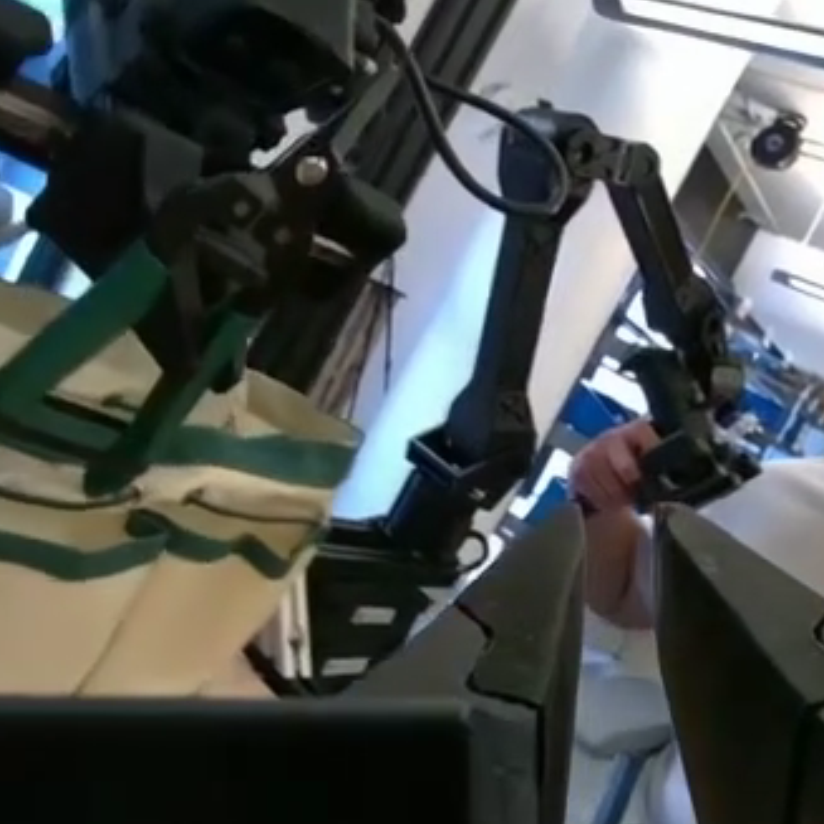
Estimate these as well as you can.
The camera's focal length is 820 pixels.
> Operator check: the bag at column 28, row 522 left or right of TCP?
Left.
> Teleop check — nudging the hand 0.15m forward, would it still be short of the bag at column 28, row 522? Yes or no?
No.
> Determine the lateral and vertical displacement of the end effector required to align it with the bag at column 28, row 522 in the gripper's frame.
0.163m to the left, then 0.063m down.
